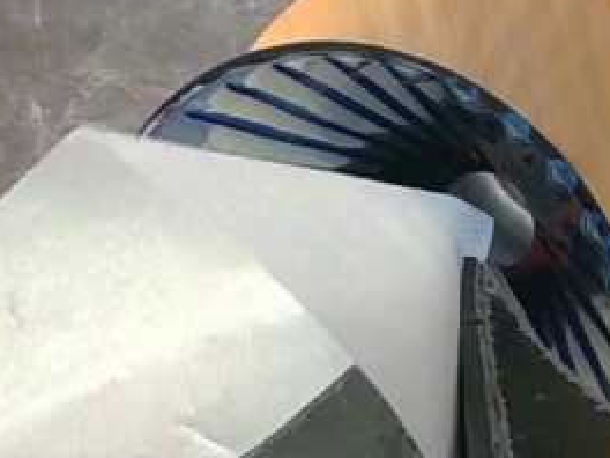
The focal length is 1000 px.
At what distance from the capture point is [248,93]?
0.526ft

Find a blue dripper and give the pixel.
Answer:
(571, 213)

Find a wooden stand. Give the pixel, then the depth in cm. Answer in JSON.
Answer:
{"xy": [608, 70], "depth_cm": 17.8}

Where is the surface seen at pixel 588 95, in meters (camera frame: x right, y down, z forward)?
(0.053, -0.025, 0.181)

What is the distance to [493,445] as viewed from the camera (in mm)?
81

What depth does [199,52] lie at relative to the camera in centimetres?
39.0

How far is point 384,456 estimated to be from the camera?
8.0cm

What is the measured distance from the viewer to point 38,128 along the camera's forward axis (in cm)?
43.8

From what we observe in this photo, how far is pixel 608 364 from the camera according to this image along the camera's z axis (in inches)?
6.29

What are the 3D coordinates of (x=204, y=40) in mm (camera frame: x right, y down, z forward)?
(-37, -72, 388)

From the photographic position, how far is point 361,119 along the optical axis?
165mm

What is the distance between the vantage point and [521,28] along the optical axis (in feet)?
0.60
